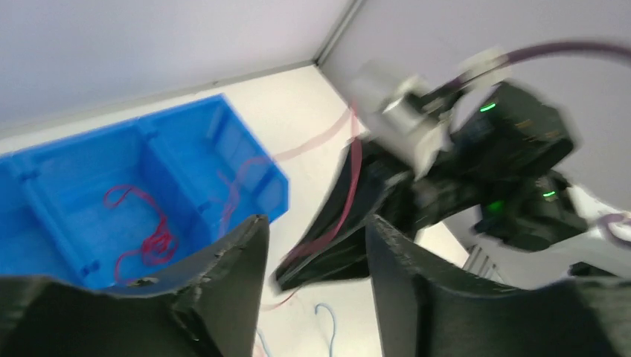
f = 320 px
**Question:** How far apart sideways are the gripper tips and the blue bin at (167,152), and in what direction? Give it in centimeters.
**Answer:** 22.6 centimeters left

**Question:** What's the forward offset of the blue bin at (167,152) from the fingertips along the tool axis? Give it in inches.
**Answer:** 10.0 inches

